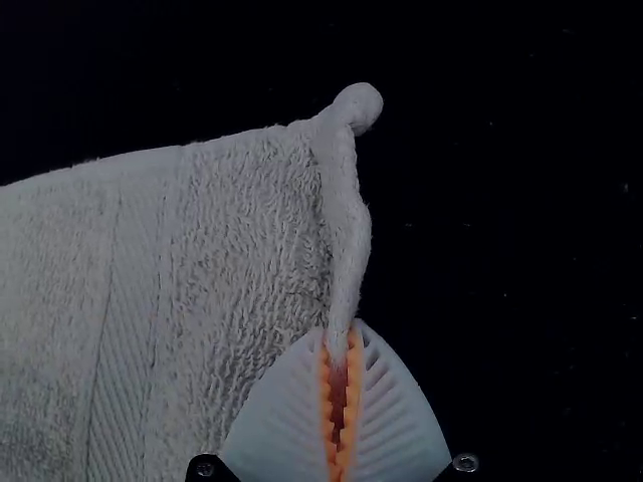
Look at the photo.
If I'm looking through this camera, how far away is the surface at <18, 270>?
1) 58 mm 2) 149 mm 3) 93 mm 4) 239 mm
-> 2
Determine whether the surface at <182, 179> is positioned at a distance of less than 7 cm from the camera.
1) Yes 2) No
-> 2
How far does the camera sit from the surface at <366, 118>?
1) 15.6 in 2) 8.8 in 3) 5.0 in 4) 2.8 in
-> 3
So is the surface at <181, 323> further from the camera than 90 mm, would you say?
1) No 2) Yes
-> 2
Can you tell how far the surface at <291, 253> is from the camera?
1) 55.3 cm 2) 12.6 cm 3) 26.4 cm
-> 2
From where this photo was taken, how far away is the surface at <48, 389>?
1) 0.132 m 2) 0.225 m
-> 1
